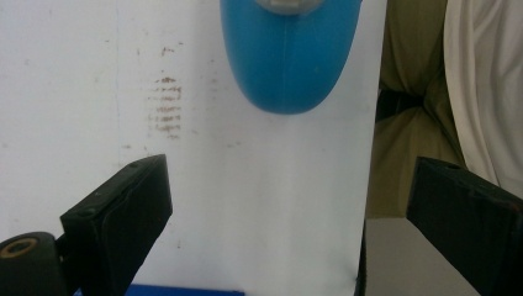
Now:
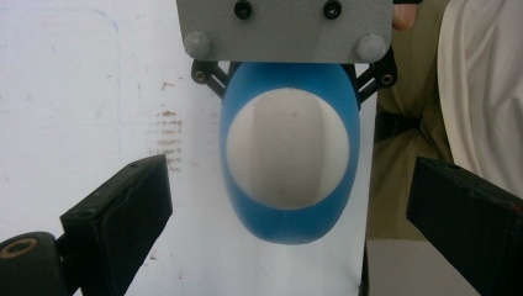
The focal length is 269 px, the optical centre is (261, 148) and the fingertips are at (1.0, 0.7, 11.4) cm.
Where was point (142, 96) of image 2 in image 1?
[141, 62]
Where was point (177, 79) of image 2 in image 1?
[177, 44]
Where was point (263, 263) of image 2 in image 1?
[263, 233]
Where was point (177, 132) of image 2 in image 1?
[176, 99]
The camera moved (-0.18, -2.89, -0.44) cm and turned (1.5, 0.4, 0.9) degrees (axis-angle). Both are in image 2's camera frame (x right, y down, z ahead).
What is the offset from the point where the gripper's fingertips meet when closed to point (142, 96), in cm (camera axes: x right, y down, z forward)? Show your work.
Same point in image 1: (141, 62)
Lens distortion: small
Corrected for the turn = (141, 62) rotated by (-1.5, -0.4, -0.9) degrees = (138, 71)
Disparity in y = 71 - 96 = -25 px
Pixels from centre = 71 - 148 = -77 px
Depth = (focal length * move down - pixels from centre * move ahead) / disparity = (269 * (-2.89) - (-77) * (-0.44)) / (-25) = (-777.41 - 33.88) / (-25) = -811.29 / (-25) = 32.5 cm
Right of the camera ~ -14.5 cm
Down from the camera ~ -6.3 cm
Offset = (right, down, depth) - fingertips = (-14.5, -6.3, 32.5) - (1.0, 0.7, 11.4) = (-15.5, -7.0, 21.1) cm
Would closing now pinch that exact spot? no
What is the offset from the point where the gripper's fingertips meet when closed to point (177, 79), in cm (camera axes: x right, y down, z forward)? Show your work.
Same point in image 1: (177, 44)
Lens distortion: small
Corrected for the turn = (177, 44) rotated by (-1.5, -0.4, -0.9) degrees = (174, 53)
Disparity in y = 53 - 79 = -26 px
Pixels from centre = 53 - 148 = -95 px
Depth = (focal length * move down - pixels from centre * move ahead) / disparity = (269 * (-2.89) - (-95) * (-0.44)) / (-26) = (-777.41 - 41.8) / (-26) = -819.21 / (-26) = 31.5 cm
Right of the camera ~ -10.0 cm
Down from the camera ~ -8.1 cm
Offset = (right, down, depth) - fingertips = (-10.0, -8.1, 31.5) - (1.0, 0.7, 11.4) = (-11.0, -8.8, 20.1) cm
Would closing now pinch that exact spot? no
